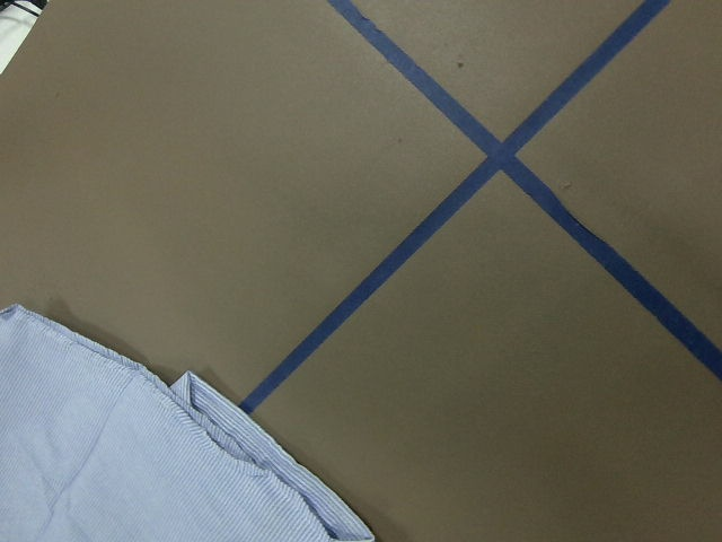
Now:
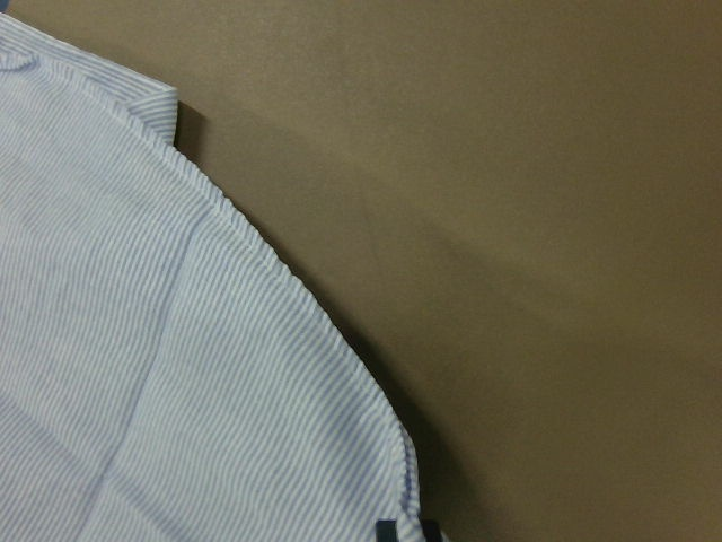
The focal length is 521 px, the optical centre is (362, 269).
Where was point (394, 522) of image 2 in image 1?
out of view
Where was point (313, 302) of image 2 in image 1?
out of view
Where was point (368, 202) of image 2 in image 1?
out of view
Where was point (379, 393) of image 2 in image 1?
out of view
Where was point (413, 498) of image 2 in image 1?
out of view
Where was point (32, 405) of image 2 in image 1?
out of view
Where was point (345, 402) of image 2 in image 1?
out of view
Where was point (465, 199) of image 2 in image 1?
out of view
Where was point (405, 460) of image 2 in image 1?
out of view
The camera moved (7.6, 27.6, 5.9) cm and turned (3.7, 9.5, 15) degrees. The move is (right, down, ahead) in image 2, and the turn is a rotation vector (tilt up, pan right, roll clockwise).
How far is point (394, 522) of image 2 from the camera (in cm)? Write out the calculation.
In image 1: out of view, so can't triangulate
Depth by eye ≈ 14.5 cm
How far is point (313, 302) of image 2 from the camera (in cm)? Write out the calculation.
In image 1: out of view, so can't triangulate
Depth by eye ≈ 18.4 cm
